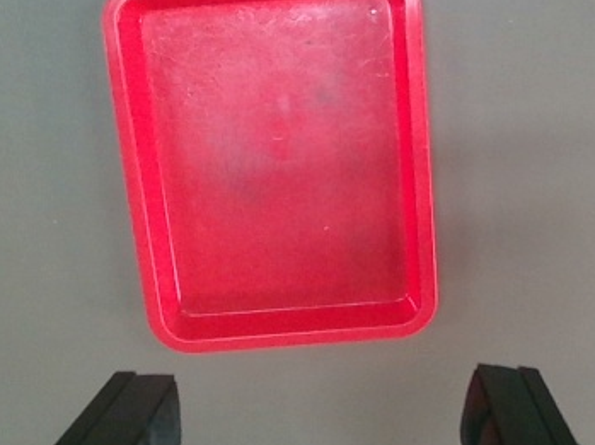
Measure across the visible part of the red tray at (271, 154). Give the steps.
Actual span ≈ 26.4 cm
Edge pixels: (123, 169), (427, 146)
Apparent span = √((427 - 123)² + (169 - 146)²) = 305 px
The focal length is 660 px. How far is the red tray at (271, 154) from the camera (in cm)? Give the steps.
Depth = focal length · actual span / apparent span = 660 · 26.4 / 305 = 57.1 cm
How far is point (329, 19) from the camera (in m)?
0.57
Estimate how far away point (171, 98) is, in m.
0.58
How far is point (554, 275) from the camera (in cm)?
62.6
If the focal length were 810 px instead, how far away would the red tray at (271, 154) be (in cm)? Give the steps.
Depth = focal length · actual span / apparent span = 810 · 26.4 / 305 = 70.1 cm
